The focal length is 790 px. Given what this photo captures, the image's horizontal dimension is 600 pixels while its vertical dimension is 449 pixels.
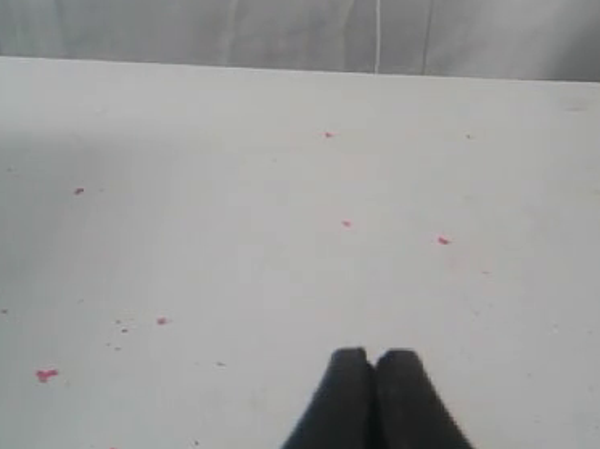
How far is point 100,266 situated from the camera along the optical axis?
0.45 meters

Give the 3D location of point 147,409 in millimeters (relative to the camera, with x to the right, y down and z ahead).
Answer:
(-66, 81, 359)

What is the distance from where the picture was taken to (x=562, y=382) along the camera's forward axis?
376mm

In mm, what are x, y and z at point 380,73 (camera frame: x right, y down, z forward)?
(81, -152, 786)

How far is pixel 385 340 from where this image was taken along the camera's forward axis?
1.309 feet

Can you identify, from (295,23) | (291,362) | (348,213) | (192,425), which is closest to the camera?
(192,425)

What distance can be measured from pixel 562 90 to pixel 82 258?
466 mm

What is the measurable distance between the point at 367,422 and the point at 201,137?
0.51 meters

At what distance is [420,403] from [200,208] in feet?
1.37

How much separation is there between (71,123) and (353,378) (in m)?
0.54

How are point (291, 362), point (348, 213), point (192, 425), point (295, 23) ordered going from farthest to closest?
point (295, 23) → point (348, 213) → point (291, 362) → point (192, 425)

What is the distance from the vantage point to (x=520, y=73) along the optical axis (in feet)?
2.54

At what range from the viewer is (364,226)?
1.616 feet

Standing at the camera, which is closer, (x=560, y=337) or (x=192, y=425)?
(x=192, y=425)

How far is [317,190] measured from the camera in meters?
0.53

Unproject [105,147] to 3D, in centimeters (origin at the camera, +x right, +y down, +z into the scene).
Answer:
(-13.7, -5.5, 57.4)

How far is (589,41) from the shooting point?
29.72 inches

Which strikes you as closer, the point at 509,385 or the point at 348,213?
the point at 509,385

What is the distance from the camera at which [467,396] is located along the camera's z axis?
36.7 cm

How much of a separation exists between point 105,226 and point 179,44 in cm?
34.9

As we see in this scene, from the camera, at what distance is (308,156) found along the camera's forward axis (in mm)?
574

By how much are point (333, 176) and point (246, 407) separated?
0.23 metres

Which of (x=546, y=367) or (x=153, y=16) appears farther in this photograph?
(x=153, y=16)
